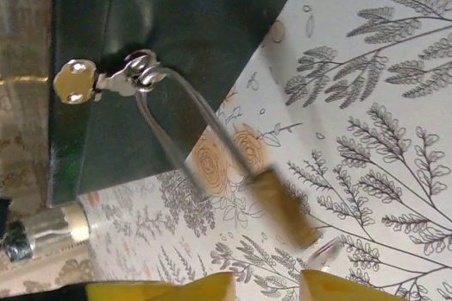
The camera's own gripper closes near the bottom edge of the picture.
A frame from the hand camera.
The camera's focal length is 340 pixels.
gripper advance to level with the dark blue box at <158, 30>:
57 mm
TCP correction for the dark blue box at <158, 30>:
38 mm to the left / 63 mm up
